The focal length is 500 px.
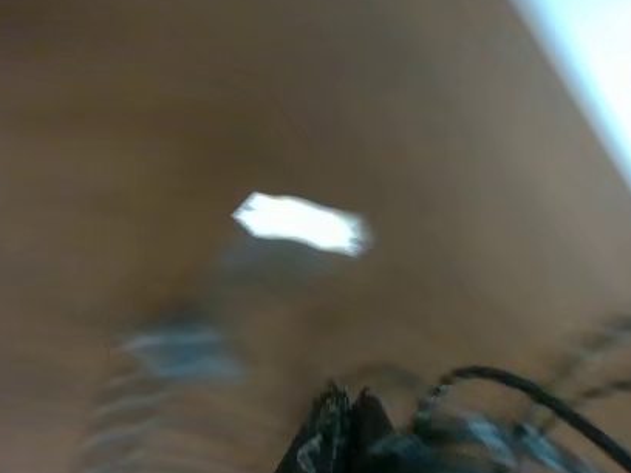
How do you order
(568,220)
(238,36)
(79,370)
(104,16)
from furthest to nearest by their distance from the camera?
(568,220) > (238,36) > (104,16) > (79,370)

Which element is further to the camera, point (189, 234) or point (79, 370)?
point (189, 234)

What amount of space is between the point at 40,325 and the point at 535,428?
1.028ft

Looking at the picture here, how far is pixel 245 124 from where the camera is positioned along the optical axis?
0.23 meters

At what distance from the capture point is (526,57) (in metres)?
0.39

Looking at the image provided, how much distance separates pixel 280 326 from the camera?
0.23 m

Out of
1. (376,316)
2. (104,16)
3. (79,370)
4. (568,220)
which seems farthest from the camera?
(568,220)

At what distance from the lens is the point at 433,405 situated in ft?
0.91

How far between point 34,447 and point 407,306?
0.591ft

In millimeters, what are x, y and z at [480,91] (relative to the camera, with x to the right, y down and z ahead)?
(116, -101, 344)

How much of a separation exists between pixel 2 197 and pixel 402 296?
18.7 cm

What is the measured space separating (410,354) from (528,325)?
123 millimetres

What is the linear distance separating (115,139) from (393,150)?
0.15 meters

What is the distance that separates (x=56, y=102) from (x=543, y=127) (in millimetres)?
348

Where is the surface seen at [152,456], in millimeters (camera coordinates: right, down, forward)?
(-59, 81, 187)

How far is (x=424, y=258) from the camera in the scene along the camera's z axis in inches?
11.34

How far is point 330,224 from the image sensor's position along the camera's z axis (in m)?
0.25

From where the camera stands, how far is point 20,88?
0.18 m

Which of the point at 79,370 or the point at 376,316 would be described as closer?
the point at 79,370

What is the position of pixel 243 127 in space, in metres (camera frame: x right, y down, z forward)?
(-0.031, -0.048, 0.228)

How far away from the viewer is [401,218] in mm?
280

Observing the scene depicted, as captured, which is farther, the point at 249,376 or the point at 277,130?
the point at 277,130

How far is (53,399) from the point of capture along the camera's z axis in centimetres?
17.2
